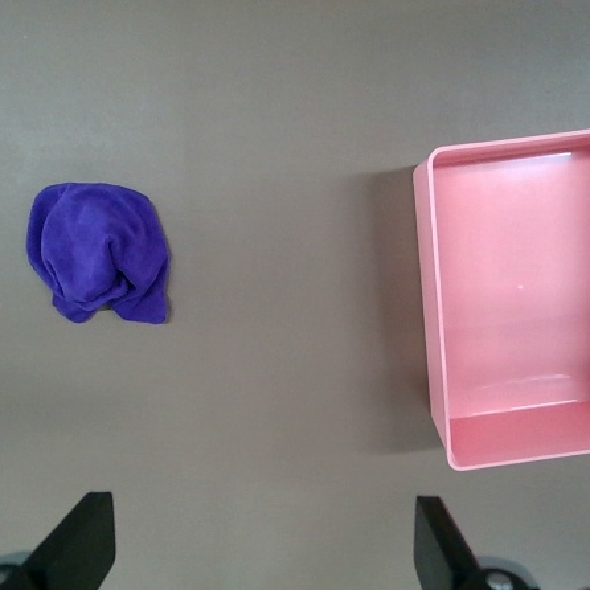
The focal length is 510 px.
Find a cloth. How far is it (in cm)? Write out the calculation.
Location: (95, 238)
Opposite edges: (26, 251), (168, 254)
Span in the image = √((168 - 26)² + (254 - 251)²) = 142 px
Actual span ≈ 15.3 cm
Depth = focal length × actual span / span in the image = 510 × 15.3 / 142 = 55.0 cm
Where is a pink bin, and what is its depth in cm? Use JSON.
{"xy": [554, 234], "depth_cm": 57.4}
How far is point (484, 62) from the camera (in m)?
0.533
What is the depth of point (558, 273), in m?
0.584
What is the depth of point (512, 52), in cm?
53.1
